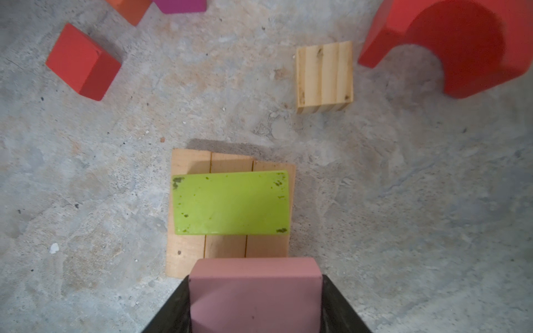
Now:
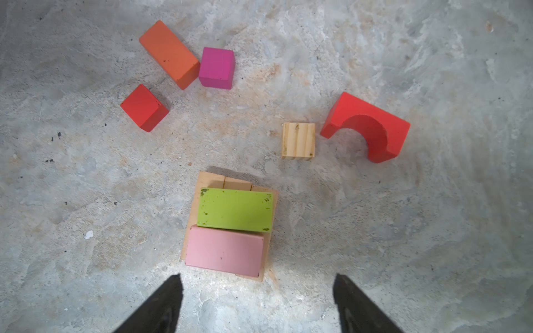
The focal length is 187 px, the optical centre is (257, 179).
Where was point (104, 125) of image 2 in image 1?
[41, 99]
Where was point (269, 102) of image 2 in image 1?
[270, 22]
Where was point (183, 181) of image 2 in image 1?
[158, 165]
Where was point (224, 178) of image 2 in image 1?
[210, 156]
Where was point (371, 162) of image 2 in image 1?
[450, 99]
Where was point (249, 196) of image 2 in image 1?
[250, 180]
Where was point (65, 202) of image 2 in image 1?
[18, 210]
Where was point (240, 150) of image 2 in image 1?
[232, 109]
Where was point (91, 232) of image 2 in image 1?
[56, 245]
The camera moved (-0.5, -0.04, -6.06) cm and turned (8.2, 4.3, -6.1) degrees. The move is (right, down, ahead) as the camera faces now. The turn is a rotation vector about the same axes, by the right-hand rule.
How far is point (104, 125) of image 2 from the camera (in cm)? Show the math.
Match in image 1: (41, 99)
Lens distortion: small
Corrected for the turn = (41, 99) rotated by (-8.2, -4.3, 6.1) degrees = (29, 100)
Disparity in x = 29 - 104 = -75 px
Pixels from centre = 29 - 257 = -228 px
Depth = (focal length × move right - pixels from centre × move ahead) / disparity = (187 × (-0.5) - (-228) × (-6.06)) / (-75) = (-93.5 - 1381.68) / (-75) = -1475.18 / (-75) = 19.7 cm
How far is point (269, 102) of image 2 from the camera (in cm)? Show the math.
Match in image 1: (270, 22)
Lens distortion: small, but non-square pixels can throw off triangulation
Depth ≈ 19.0 cm
